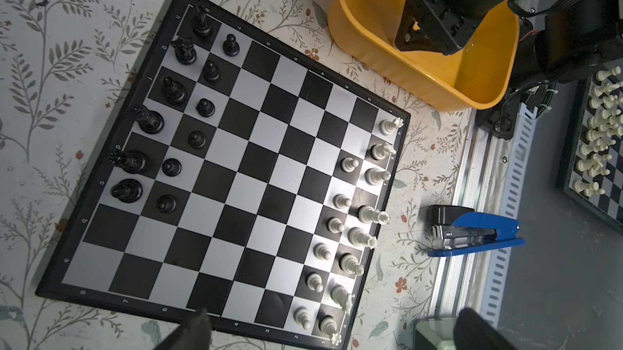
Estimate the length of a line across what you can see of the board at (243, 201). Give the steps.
Real size ≈ 28.6 cm
Edge pixels: (107, 139), (371, 260)
Apparent size = √((371 - 107)² + (260 - 139)²) = 290 px
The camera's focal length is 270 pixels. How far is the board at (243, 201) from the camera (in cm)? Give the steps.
Distance from the camera = focal length · real size / apparent size = 270 · 28.6 / 290 = 26.6 cm
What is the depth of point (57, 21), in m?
0.237
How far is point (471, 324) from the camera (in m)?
0.085
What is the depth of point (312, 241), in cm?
29.0
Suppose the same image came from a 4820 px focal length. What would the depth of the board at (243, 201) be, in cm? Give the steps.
Distance from the camera = focal length · real size / apparent size = 4820 · 28.6 / 290 = 475.4 cm
